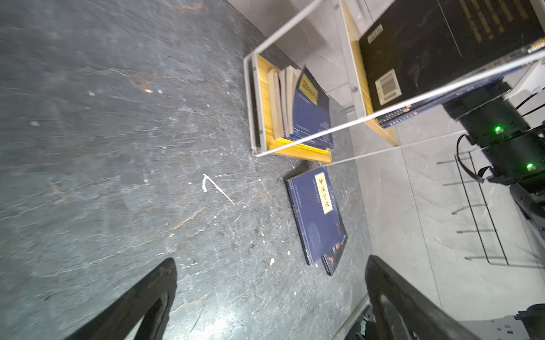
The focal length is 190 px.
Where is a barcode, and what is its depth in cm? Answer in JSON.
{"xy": [389, 91], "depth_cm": 27.5}
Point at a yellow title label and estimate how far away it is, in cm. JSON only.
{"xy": [320, 177], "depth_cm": 48.6}
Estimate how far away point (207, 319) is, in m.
0.24
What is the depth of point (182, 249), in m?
0.24
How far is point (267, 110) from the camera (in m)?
0.38
